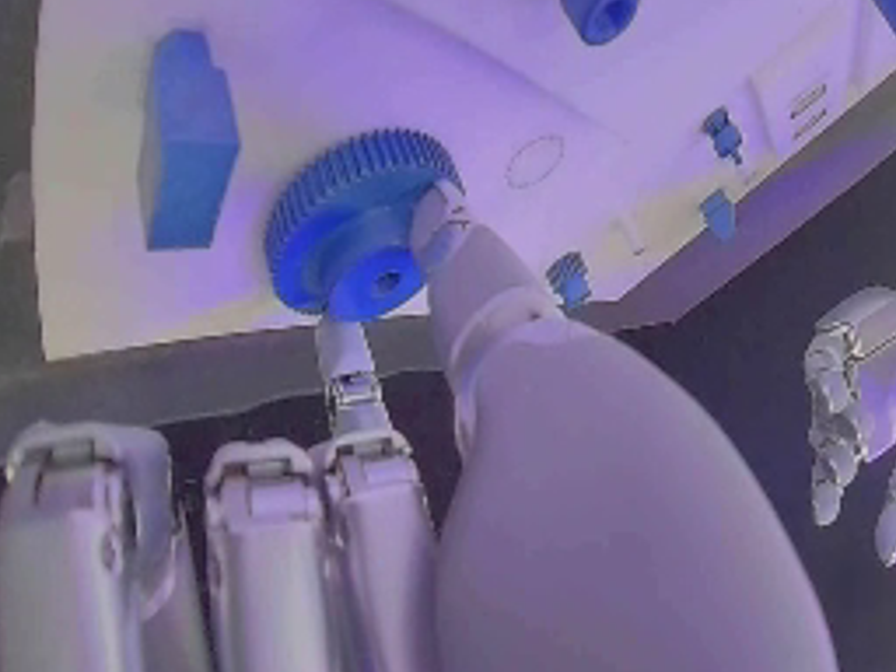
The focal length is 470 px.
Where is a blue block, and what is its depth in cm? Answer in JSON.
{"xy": [187, 134], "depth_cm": 5.8}
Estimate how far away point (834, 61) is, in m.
0.178
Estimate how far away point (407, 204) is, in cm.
12.5
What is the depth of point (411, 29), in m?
0.091
